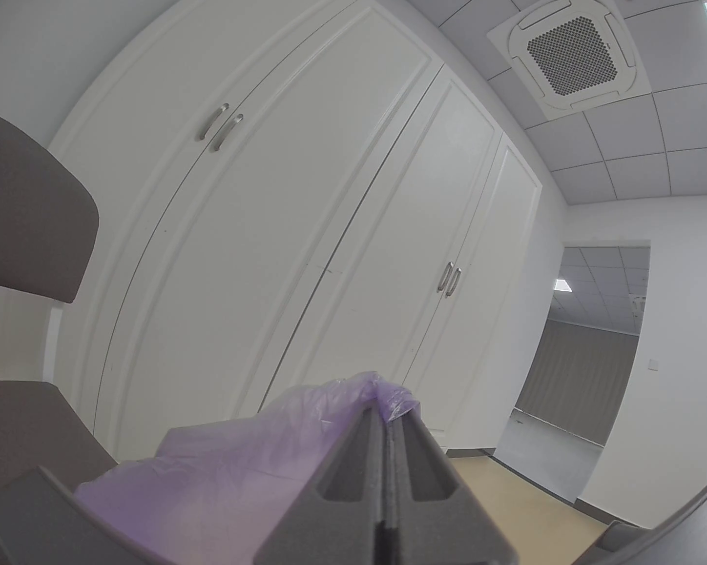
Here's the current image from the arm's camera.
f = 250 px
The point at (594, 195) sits 1.865 m from the camera.
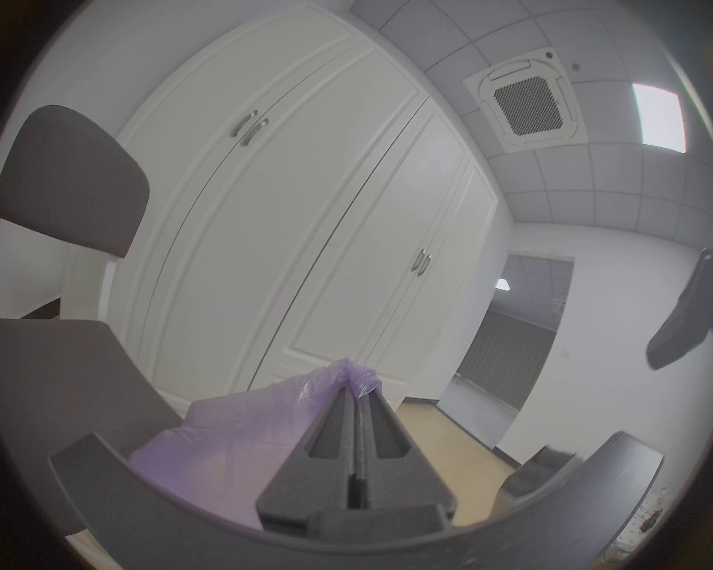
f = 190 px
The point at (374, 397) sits 0.075 m from the camera.
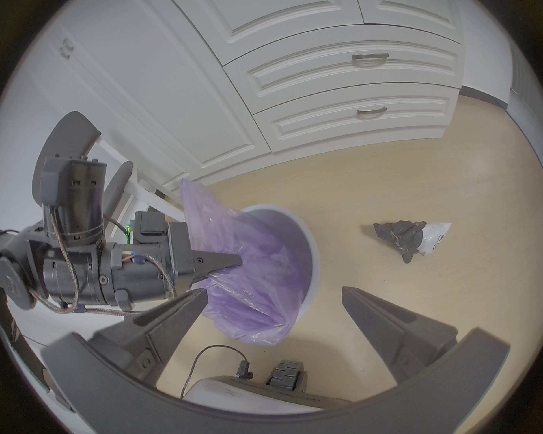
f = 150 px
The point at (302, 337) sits 0.338 m from the camera.
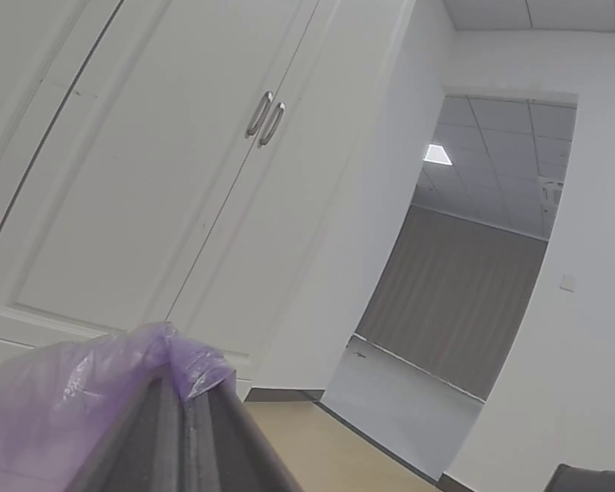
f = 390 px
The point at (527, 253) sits 6.476 m from the camera.
